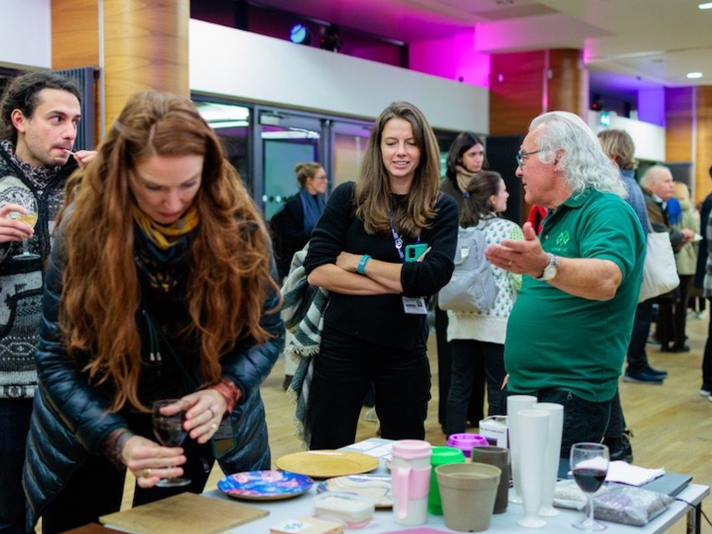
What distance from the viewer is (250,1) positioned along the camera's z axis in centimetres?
931

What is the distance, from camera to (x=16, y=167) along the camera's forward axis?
7.70 ft

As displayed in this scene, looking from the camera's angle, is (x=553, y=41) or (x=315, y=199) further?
(x=553, y=41)

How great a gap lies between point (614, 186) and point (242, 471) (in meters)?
1.23

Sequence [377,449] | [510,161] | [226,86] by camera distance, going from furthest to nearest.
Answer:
[510,161]
[226,86]
[377,449]

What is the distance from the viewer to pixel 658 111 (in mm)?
15892

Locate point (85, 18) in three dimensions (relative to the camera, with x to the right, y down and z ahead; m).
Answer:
(-1.78, -1.64, 6.11)

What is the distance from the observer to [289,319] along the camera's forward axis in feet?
11.9

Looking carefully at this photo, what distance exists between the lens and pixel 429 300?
3.44 metres

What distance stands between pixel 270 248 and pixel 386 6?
8.42 metres

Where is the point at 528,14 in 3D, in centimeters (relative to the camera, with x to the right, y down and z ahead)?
(195, -285, 1054)

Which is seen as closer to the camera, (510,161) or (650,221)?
(650,221)

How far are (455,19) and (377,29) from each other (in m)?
0.95

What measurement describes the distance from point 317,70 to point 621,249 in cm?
652

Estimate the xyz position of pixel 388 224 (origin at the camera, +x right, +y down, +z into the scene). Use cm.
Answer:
(10, -13, 292)

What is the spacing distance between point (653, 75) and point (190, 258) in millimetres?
13303

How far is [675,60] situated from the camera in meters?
12.3

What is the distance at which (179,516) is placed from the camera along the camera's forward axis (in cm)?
165

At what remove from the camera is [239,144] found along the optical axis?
7.83 meters

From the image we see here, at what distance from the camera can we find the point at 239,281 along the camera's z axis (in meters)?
1.86

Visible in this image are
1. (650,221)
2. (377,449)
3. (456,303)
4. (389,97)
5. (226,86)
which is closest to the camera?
(377,449)

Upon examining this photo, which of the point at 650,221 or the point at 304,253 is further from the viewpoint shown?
the point at 650,221

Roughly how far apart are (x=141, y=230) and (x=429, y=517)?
77cm
